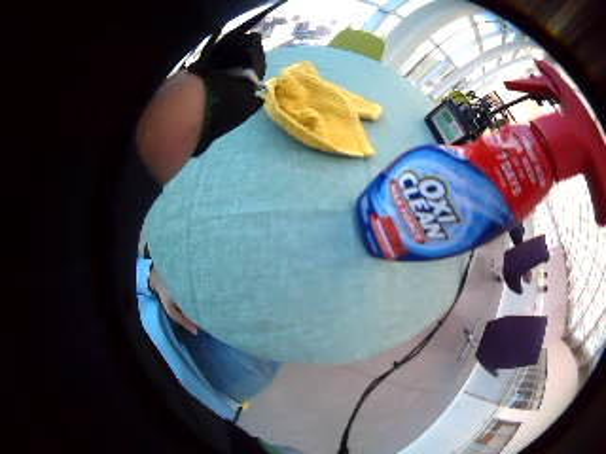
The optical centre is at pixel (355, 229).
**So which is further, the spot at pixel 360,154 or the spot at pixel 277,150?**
the spot at pixel 360,154

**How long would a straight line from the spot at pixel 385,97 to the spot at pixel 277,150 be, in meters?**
0.325 m

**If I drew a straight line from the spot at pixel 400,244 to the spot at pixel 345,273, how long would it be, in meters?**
0.067 m

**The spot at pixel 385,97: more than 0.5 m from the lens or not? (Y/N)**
N

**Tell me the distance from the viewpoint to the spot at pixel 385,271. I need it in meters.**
0.194 m

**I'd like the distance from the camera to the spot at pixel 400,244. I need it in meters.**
0.151 m

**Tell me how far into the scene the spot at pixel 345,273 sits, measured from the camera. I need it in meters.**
0.168 m

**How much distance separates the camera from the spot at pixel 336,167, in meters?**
0.196 m

